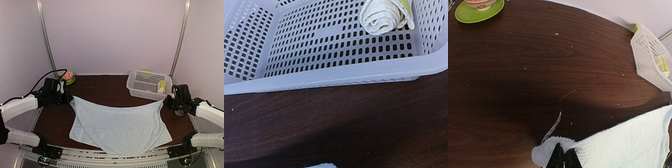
Need to know the nearer one: the surface at (368, 106) or the surface at (238, 155).
Answer:
surface at (368, 106)
what is distance of the surface at (381, 143) to the camera
Use centimeters.
Answer:
19.7
What distance is the surface at (381, 37) from the camera at? Use centimeters.
Answer:
24.7
Work out which of the surface at (301, 107) and the surface at (422, 83) is closer to the camera.
Answer:
surface at (422, 83)
Quick one: depth of the surface at (442, 113)? Use centimeters.
Answer:
17.8
What's the as-the-crow-flies distance from the surface at (368, 106) to the surface at (381, 143)? Use centimeters.
Answer:
4.8
Could you tell me how far apart the surface at (442, 113) and the surface at (381, 37) really are? Use centimeters.
Answer:
13.1
